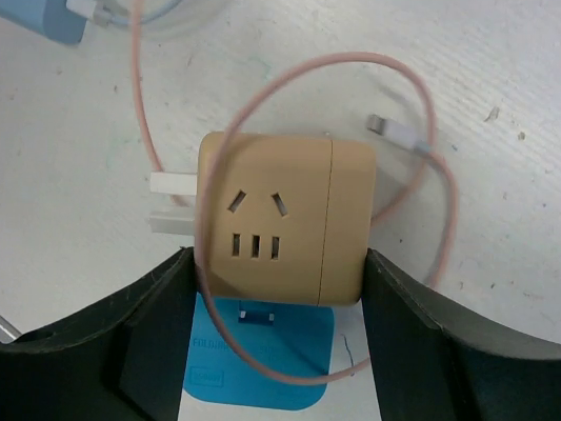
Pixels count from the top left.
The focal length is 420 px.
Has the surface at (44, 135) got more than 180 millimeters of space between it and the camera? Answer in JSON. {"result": true}
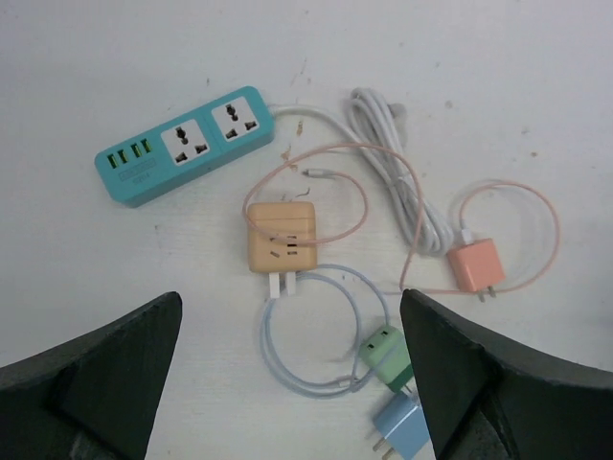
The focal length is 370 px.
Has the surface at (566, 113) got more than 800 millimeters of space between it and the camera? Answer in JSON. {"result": false}
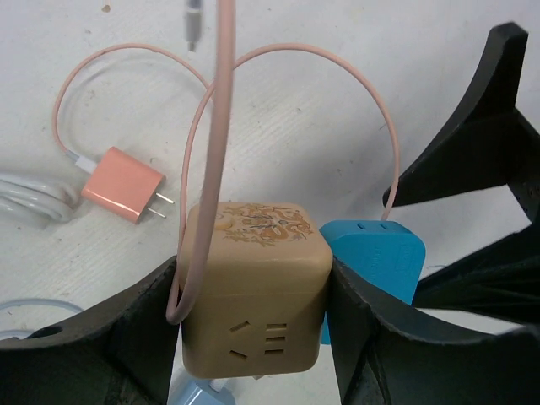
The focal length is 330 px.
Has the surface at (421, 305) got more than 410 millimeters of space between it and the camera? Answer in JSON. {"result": false}
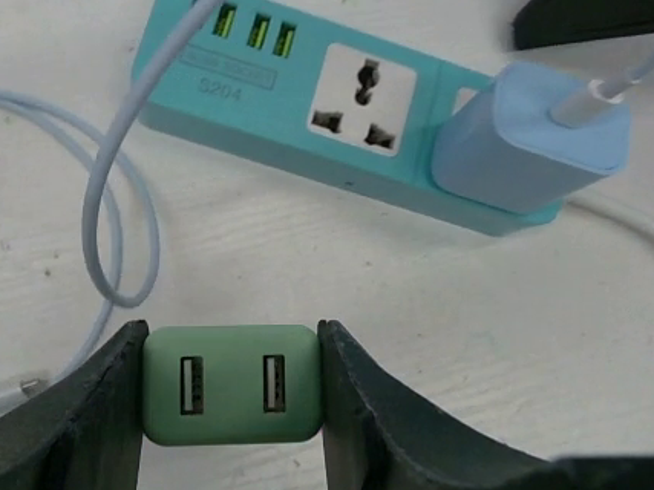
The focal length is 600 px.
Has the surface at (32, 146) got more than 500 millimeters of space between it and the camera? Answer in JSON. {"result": false}
